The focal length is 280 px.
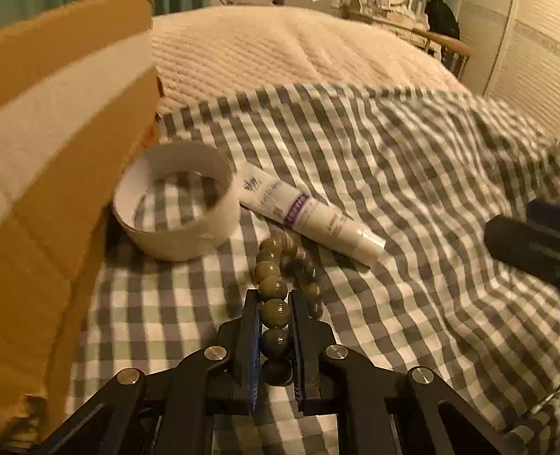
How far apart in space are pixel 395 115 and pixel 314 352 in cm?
23.9

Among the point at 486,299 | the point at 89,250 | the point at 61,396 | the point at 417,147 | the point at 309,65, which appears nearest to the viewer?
the point at 61,396

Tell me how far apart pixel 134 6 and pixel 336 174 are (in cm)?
20.2

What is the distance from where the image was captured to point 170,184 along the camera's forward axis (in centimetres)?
20.1

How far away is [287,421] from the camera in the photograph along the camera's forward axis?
11.0 cm

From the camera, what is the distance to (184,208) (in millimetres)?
186

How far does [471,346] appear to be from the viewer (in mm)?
134

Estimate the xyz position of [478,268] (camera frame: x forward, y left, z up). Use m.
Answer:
(0.175, -0.150, -0.031)

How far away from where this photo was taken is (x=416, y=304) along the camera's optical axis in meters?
0.159

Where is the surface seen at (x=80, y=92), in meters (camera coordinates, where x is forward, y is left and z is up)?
(0.097, 0.092, 0.063)

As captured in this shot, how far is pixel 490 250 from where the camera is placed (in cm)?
18.4

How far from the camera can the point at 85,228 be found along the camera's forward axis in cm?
11.5

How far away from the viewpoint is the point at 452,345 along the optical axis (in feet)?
0.446

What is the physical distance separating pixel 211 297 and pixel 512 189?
300mm

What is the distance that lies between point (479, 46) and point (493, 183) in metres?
2.755

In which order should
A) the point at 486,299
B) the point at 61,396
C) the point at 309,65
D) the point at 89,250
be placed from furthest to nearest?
the point at 309,65, the point at 486,299, the point at 89,250, the point at 61,396

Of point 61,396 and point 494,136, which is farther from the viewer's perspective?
point 494,136

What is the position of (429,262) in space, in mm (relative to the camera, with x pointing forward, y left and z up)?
(180, -106, -25)

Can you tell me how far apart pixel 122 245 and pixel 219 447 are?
0.132 metres

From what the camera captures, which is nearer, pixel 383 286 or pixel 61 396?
pixel 61 396

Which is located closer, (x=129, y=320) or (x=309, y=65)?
(x=129, y=320)

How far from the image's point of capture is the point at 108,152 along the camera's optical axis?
0.439 feet

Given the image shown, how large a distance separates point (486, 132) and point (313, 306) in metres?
0.270
